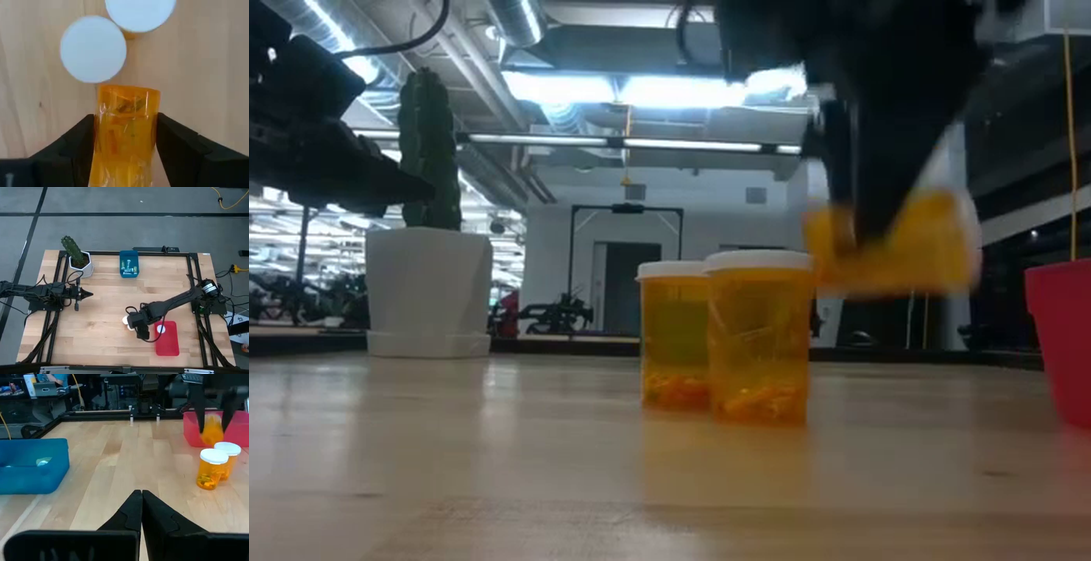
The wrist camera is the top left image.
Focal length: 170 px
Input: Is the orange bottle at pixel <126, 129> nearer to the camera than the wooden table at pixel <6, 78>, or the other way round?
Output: I'd say the orange bottle.
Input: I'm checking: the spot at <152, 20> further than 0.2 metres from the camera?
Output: No
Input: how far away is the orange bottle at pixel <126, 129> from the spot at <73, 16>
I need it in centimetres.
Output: It's about 13.0 centimetres.
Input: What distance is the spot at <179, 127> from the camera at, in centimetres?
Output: 8.6 centimetres.
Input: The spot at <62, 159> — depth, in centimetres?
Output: 5.4 centimetres from the camera.
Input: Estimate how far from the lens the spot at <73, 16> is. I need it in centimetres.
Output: 16.5 centimetres or so.
